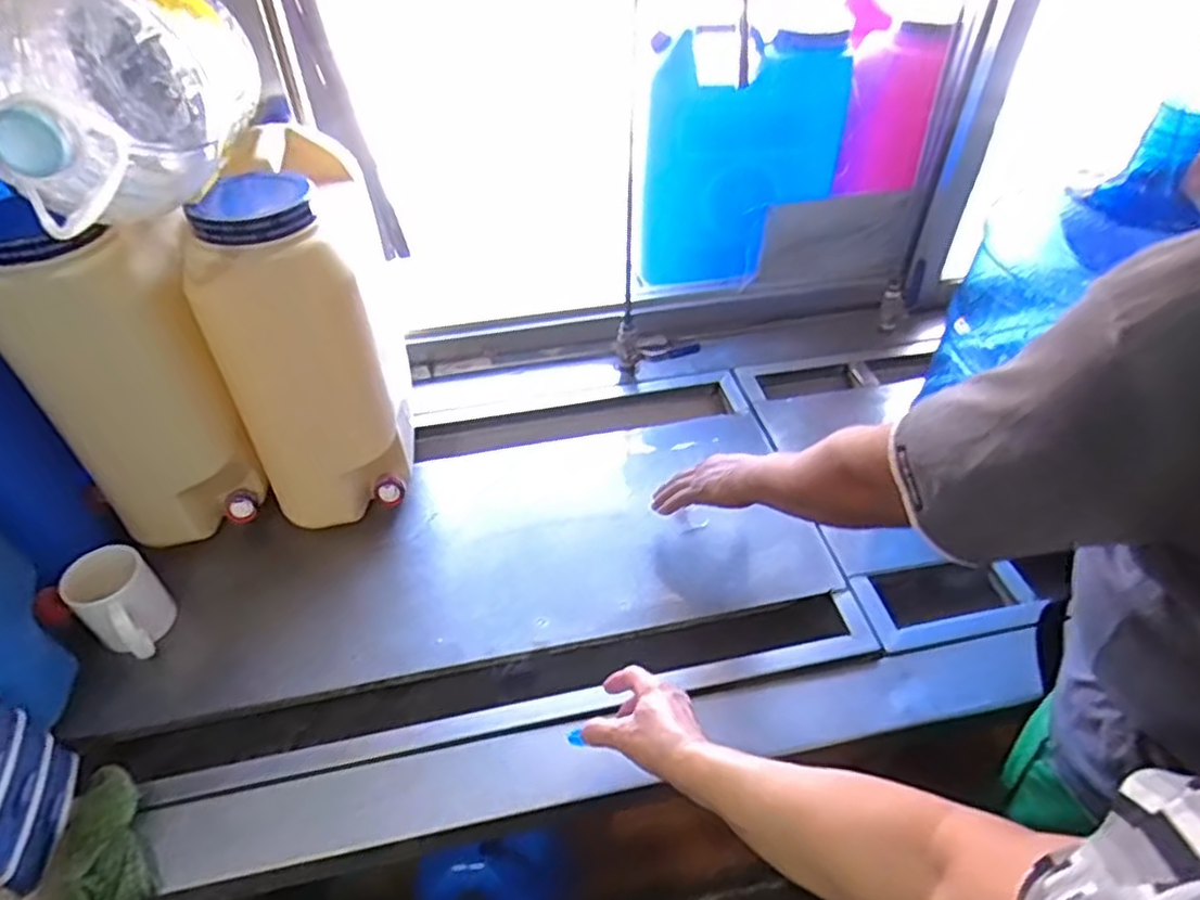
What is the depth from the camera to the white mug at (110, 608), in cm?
81.3
